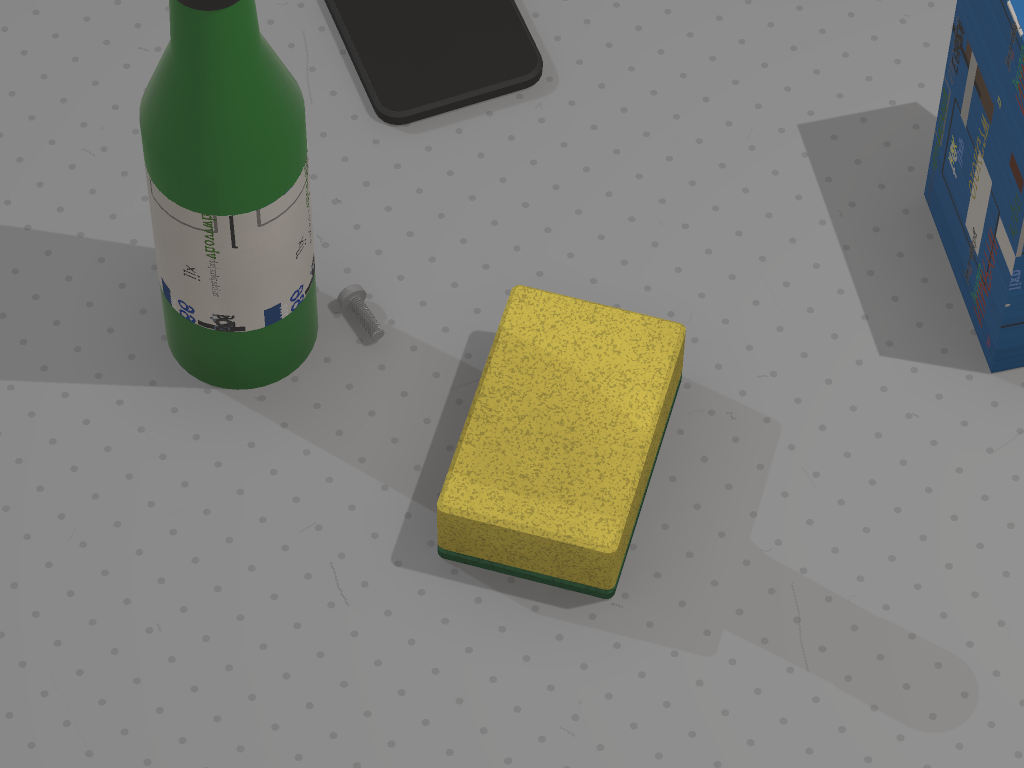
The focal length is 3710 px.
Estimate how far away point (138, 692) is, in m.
1.368
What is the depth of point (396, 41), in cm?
152.7
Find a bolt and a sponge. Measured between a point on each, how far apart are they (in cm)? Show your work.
Bolt: pixel (360, 310), depth ≈ 145.3 cm
Sponge: pixel (561, 441), depth ≈ 138.7 cm
Gap in the image plane ≈ 9.3 cm
Depth gap = 145.3 - 138.7 = 6.6 cm
Total distance = √(gap in the image plane² + depth gap²) = √(9.3² + 6.6²) = 11.4 cm
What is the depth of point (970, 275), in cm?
145.0
